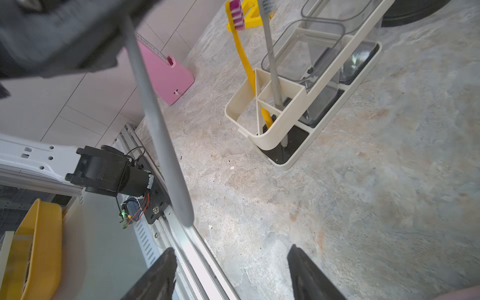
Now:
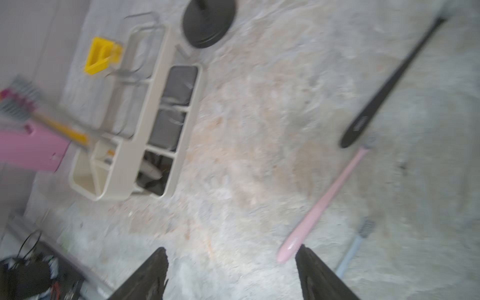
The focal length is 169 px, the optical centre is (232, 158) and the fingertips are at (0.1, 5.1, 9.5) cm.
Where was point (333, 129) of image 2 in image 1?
out of view
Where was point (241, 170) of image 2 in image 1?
[400, 178]
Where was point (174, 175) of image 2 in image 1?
[300, 150]
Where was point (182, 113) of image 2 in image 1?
[338, 90]
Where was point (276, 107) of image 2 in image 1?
out of view
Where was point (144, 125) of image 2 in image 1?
[321, 83]
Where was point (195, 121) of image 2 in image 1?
[344, 104]
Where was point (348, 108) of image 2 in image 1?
out of view
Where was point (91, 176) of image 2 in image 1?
[239, 114]
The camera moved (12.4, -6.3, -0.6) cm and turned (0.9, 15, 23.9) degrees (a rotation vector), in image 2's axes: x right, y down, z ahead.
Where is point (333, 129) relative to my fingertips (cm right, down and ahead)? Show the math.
In image 1: out of view, so can't triangulate
Depth by eye ≈ 21.8 cm
Right of the camera ≈ 13.2 cm
Down from the camera ≈ -3.6 cm
Offset = (right, down, depth) - fingertips = (13.2, -3.6, 21.8) - (0.1, 5.1, 9.5) = (13.1, -8.7, 12.3) cm
Between the fingers? no
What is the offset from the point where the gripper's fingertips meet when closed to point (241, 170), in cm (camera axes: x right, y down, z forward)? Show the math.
In image 1: (400, 178)
Lens distortion: small
With the camera's turn undone = (400, 178) rotated by (-0.9, -15, -23.9) degrees = (325, 128)
Parallax in x = 325 - 241 = 84 px
Pixels from centre = 325 - 232 = 93 px
Depth = (focal length * move right - pixels from centre * move ahead) / parallax = (169 * 12.4 - 93 * (-0.6)) / 84 = (2095.6 - (-55.8)) / 84 = 2151.4 / 84 = 25.6 cm
Right of the camera ≈ 1.4 cm
Down from the camera ≈ 1.6 cm
Offset = (right, down, depth) - fingertips = (1.4, 1.6, 25.6) - (0.1, 5.1, 9.5) = (1.3, -3.5, 16.1) cm
Between the fingers? no
